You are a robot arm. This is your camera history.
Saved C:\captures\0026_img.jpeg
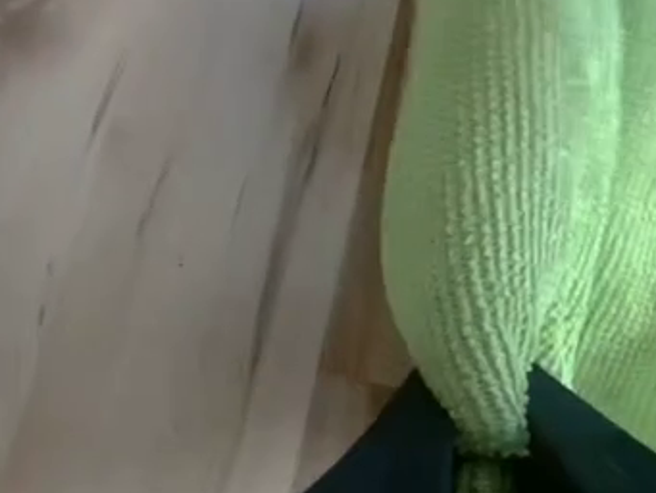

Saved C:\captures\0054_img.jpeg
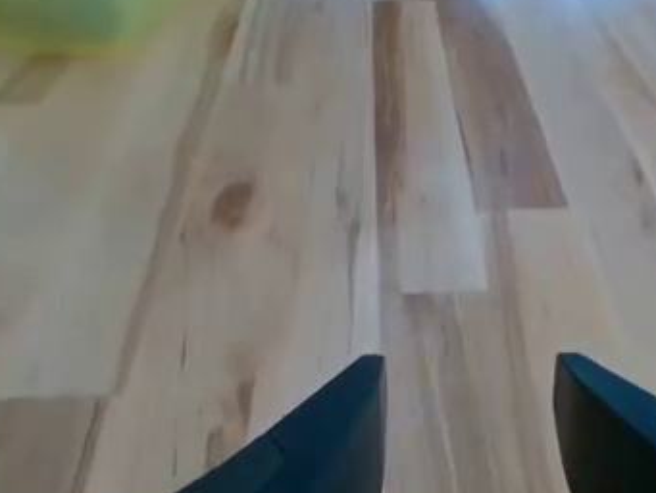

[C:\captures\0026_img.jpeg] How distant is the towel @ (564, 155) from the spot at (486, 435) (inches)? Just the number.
2
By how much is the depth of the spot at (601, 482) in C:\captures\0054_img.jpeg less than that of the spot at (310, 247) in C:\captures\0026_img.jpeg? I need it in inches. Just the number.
1
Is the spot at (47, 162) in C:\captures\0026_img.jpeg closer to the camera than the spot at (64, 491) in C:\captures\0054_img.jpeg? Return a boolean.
True
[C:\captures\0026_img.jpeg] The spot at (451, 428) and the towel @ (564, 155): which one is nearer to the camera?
spot at (451, 428)
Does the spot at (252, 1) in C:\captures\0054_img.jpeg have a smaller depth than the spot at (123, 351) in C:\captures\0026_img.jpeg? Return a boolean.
False
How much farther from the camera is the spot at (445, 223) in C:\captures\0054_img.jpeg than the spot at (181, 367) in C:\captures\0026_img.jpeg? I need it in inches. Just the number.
7
